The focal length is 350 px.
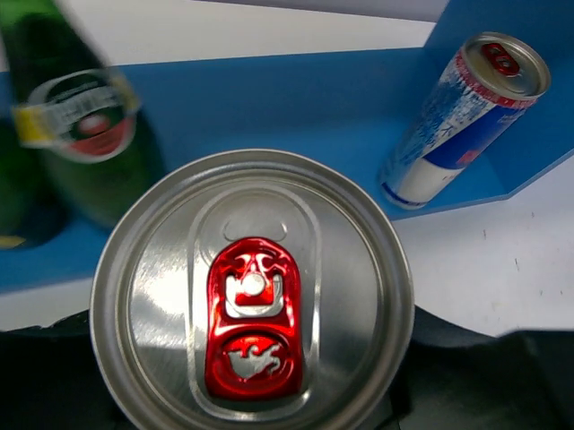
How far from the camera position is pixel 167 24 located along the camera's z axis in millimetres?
370

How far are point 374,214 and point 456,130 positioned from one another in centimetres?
16.4

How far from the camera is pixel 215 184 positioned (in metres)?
0.088

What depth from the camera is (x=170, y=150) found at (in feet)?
0.974

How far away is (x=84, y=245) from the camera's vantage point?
252 millimetres

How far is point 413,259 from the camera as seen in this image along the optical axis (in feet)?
0.971

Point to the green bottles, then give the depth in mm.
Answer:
(82, 134), 161 mm

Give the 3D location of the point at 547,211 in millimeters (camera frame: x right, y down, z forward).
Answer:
(257, -5, 341)

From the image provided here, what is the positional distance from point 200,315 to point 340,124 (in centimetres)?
29.4

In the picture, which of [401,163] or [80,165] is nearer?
[80,165]

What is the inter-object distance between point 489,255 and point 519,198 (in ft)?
0.264

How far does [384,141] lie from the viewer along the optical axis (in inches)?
13.21

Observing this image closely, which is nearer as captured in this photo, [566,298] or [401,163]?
[401,163]

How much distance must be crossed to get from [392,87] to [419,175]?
0.153 metres

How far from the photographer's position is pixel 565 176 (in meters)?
0.365

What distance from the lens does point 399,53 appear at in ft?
1.306

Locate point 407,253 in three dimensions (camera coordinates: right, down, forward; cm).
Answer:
(10.4, 3.0, 29.8)

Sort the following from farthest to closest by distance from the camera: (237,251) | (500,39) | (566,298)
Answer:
1. (566,298)
2. (500,39)
3. (237,251)
